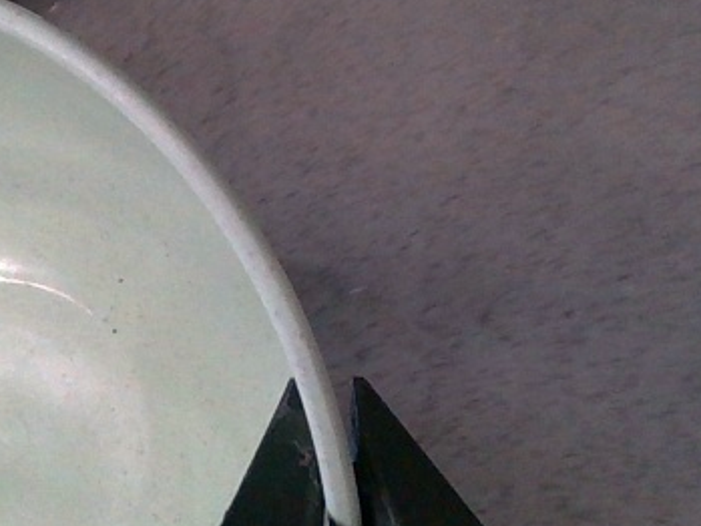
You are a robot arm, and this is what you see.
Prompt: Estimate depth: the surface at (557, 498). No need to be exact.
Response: 26 centimetres

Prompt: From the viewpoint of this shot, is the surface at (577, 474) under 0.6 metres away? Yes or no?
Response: yes

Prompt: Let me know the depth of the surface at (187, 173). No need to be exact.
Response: 8 centimetres

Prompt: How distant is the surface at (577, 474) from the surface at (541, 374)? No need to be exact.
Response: 3 centimetres

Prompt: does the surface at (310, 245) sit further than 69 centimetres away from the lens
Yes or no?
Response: no

